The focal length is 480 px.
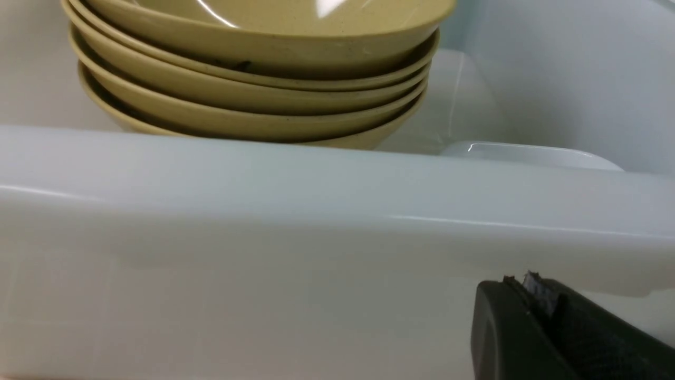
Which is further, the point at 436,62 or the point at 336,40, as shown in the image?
the point at 436,62

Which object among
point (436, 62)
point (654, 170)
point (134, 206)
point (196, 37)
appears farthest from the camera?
point (436, 62)

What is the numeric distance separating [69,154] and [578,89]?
0.352m

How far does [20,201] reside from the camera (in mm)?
104

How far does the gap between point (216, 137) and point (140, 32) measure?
0.181 feet

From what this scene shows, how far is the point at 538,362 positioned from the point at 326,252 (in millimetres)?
51

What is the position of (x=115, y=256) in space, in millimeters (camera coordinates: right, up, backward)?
(-55, -15, -116)

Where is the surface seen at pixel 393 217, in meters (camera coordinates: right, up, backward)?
(0.012, -0.005, -0.107)

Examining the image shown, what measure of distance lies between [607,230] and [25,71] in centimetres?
26.9

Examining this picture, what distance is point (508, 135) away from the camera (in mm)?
431

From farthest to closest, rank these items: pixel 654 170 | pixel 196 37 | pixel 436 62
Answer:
pixel 436 62 → pixel 654 170 → pixel 196 37

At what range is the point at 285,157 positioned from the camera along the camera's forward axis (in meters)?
0.115

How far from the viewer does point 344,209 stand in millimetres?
107

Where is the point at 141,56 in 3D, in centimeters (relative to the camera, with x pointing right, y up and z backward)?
(-8.6, 6.1, -20.8)

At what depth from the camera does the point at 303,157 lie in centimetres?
11.7

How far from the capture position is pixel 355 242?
4.34 inches

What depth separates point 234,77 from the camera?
0.676 ft

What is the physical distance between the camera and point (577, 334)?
0.092m

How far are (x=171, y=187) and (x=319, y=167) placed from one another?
0.034m

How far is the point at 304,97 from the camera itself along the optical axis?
214 millimetres

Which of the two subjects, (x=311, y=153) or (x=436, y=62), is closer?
(x=311, y=153)

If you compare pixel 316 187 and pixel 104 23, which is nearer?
pixel 316 187
